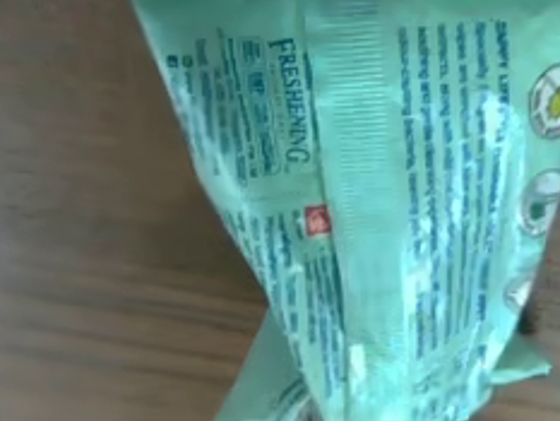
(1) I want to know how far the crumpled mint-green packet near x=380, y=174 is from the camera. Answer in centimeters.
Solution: 8.4 cm
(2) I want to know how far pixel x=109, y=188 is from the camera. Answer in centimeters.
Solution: 19.4 cm
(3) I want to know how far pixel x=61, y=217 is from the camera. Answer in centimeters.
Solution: 20.1 cm
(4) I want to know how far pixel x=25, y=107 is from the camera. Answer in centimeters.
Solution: 18.7 cm
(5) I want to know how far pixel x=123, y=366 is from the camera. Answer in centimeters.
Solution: 22.5 cm
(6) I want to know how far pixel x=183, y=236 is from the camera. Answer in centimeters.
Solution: 19.6 cm
